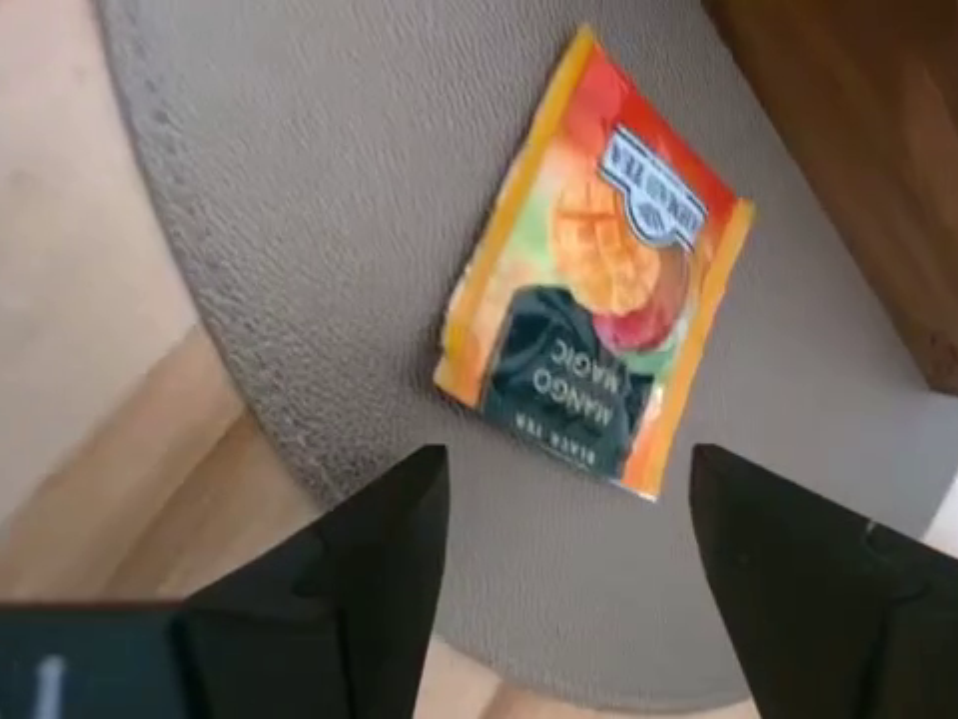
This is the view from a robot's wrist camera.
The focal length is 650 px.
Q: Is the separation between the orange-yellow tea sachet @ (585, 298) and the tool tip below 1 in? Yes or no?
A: no
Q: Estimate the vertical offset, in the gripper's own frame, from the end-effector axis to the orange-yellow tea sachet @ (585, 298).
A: up: 0.9 in
